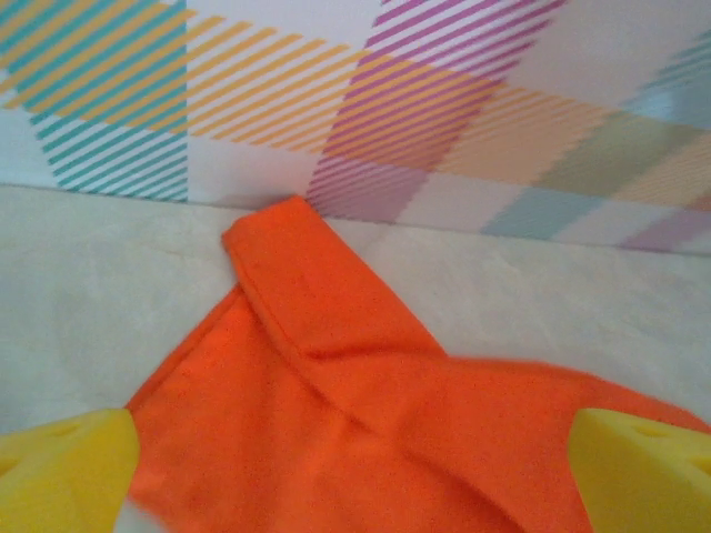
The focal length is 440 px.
Pixel [29, 180] appears at a camera distance of 299 mm.
Pixel [568, 100] has a depth from the camera of 271 mm.
Between pixel [647, 379] and pixel [137, 146], the greater distance from the camera belongs to pixel [647, 379].
From the viewpoint, pixel [651, 353] is farther than pixel [340, 185] by approximately 94 mm.
Pixel [236, 292] has a depth from the camera of 320 mm.
